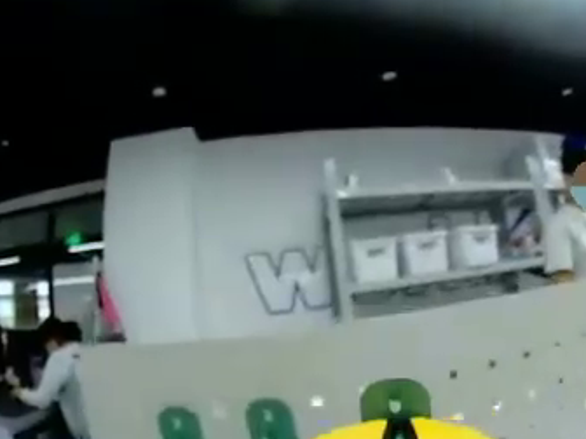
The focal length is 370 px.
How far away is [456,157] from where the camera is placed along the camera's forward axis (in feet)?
9.638

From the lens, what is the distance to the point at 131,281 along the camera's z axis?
8.232 ft

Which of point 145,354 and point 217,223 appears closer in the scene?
point 145,354

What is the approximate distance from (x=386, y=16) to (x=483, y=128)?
5.430ft

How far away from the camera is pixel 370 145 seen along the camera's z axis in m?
2.965

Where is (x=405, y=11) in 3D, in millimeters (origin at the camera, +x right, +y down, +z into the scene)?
(569, -1223, 1840)

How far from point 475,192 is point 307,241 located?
127.9 cm

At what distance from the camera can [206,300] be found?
2681mm

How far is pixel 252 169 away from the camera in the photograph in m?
2.933

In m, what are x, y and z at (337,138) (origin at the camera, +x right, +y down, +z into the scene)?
(0.346, -0.664, 2.981)

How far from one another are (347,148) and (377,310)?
133.4 cm

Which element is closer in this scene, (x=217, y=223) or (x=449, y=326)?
(x=449, y=326)

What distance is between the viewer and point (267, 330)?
8.614 feet

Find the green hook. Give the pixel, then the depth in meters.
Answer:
[396, 401], 0.111 meters

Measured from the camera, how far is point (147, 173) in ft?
8.965

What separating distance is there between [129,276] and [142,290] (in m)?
0.144

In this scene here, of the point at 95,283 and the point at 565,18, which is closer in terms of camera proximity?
the point at 565,18

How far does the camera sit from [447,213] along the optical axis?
279.5 cm
